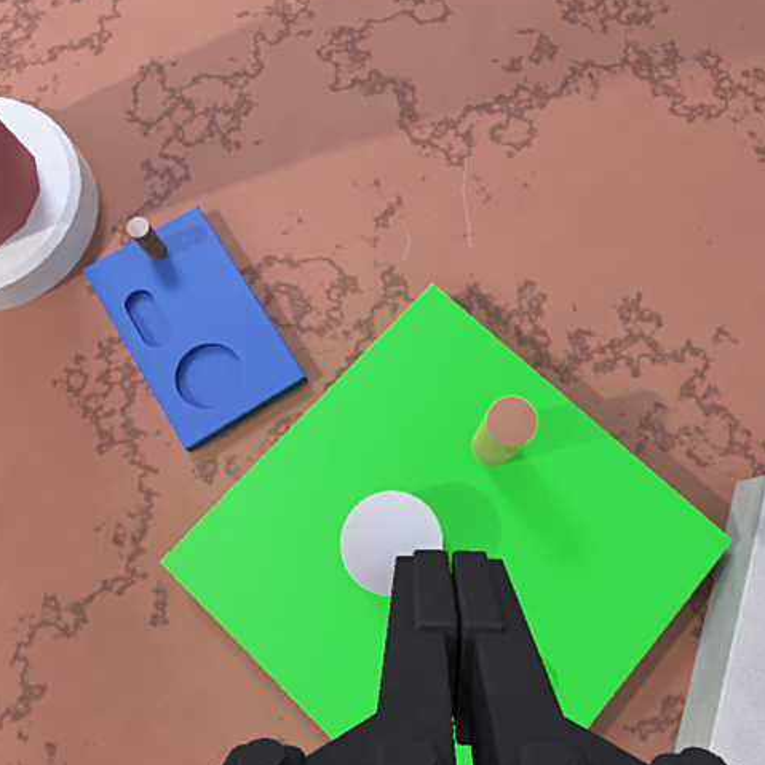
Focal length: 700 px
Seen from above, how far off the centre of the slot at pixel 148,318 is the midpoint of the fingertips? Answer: 0.148 metres
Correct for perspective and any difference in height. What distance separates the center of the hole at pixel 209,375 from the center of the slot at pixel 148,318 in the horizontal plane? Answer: 0.035 metres
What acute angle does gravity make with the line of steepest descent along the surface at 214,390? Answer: 90°
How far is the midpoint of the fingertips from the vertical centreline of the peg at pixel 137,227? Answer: 0.168 metres
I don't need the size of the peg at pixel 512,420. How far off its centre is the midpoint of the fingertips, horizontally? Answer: 0.053 metres
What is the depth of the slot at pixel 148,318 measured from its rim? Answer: 0.005 metres
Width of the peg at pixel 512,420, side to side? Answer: 0.015 metres
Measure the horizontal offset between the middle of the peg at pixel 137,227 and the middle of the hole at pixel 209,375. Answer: 0.058 metres
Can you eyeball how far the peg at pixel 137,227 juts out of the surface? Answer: 0.022 metres
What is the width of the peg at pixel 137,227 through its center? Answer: 0.008 metres
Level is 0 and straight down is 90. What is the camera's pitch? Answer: 76°
